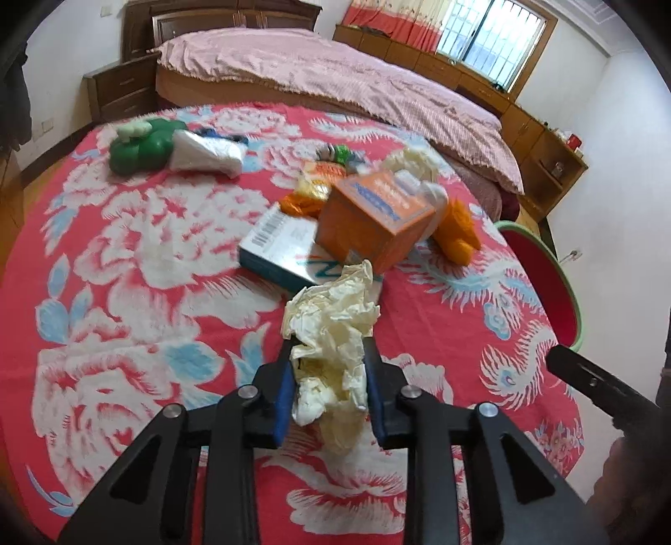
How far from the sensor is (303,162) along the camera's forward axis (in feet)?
0.81

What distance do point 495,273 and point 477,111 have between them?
5.683 feet

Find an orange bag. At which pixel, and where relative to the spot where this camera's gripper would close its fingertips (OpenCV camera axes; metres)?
(459, 231), offset (0.098, -0.070, 0.047)

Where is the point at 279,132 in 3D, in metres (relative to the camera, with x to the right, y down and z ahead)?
(-0.064, -0.178, 0.276)

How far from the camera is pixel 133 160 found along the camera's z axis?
0.557 ft

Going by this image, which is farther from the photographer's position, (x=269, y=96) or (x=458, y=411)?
(x=269, y=96)

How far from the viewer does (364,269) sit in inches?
4.85

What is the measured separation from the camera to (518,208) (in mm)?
676

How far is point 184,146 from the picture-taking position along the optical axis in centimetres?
17.4

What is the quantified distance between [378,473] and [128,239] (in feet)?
0.74

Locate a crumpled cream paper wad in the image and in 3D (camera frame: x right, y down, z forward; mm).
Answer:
(336, 310), at (2, 15, 112)

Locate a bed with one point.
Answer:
(336, 76)

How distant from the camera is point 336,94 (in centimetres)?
70.1

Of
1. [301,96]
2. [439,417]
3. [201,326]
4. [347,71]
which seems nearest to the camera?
[439,417]

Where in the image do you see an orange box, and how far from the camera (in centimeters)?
[373, 218], 11.9 centimeters

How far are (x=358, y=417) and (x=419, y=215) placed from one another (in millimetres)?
104

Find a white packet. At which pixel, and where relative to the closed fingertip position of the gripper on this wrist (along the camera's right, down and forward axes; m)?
[206, 155], offset (-0.108, -0.139, 0.053)

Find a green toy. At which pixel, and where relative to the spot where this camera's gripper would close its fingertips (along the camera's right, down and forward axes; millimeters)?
[143, 147], offset (-179, -158, 41)

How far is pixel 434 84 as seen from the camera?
1.50 meters

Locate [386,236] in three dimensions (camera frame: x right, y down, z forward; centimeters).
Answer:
(2.6, -1.9, 12.0)

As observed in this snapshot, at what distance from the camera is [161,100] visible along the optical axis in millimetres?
1012

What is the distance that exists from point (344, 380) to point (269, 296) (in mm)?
79

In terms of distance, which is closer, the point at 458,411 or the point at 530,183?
the point at 458,411
